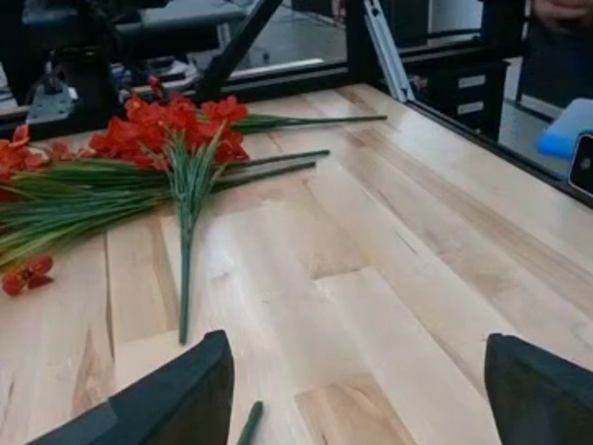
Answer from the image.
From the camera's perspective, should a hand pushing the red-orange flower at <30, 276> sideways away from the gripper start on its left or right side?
Right.

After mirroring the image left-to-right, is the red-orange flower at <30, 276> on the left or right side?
Right.

